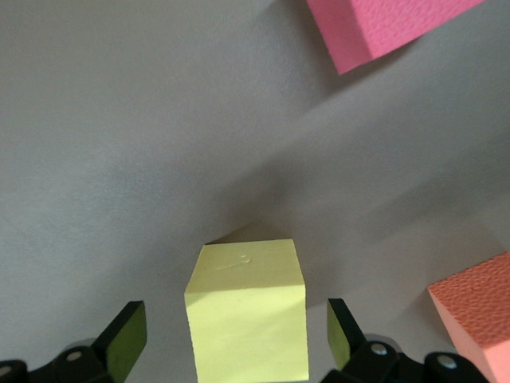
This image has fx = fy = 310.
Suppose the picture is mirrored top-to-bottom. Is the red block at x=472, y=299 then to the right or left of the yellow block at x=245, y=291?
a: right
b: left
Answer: a: right
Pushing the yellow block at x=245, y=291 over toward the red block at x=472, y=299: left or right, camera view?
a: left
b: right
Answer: b: right
